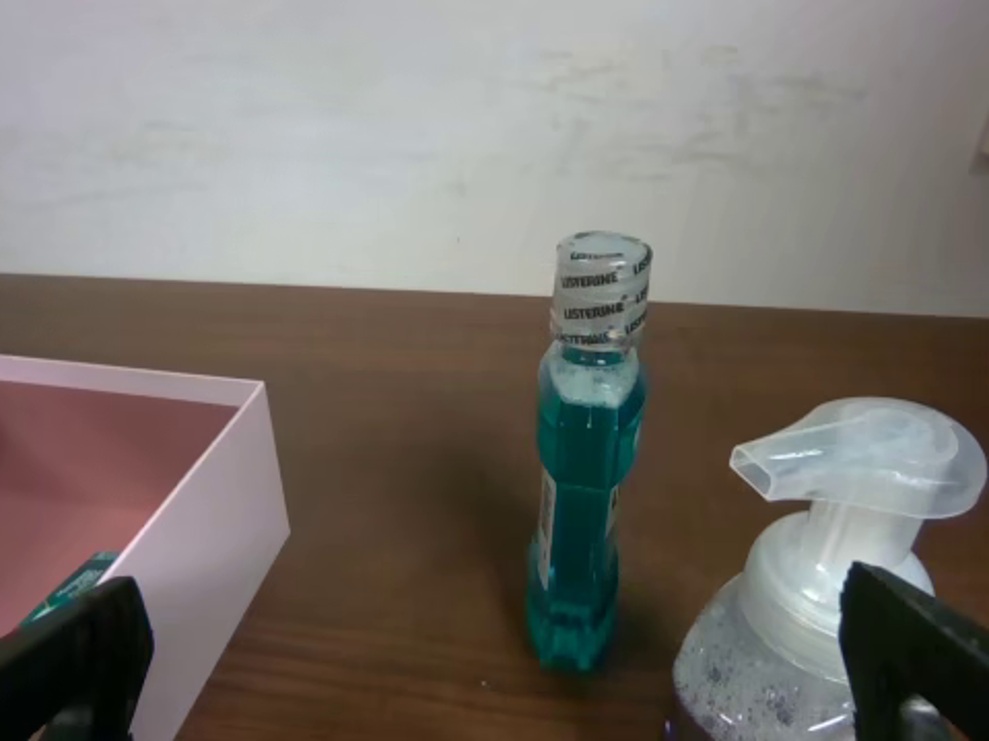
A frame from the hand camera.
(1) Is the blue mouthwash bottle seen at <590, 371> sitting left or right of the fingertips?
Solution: Confirmed: right.
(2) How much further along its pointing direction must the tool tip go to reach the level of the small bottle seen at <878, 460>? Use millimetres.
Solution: Close to 46 mm.
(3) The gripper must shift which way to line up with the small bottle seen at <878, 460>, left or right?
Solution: Right for the small bottle seen at <878, 460>.
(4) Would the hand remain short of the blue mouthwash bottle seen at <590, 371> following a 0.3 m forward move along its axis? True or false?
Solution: false
